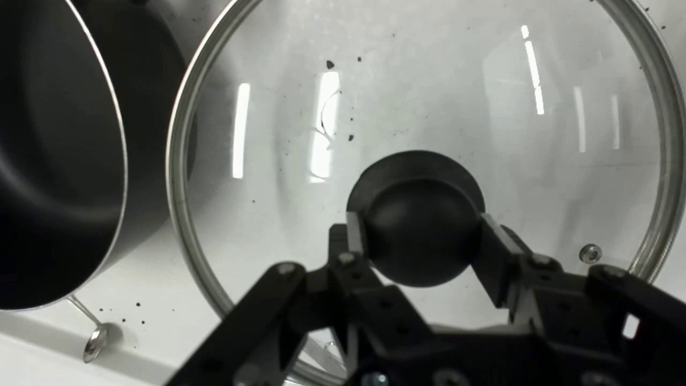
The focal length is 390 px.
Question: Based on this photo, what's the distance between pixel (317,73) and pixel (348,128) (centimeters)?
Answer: 4.6 cm

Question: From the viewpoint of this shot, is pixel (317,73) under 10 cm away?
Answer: no

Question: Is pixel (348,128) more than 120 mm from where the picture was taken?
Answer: yes

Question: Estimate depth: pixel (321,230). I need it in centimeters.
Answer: 32.8 cm

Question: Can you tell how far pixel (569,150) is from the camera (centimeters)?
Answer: 27.6 cm

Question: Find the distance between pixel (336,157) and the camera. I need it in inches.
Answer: 12.0 in

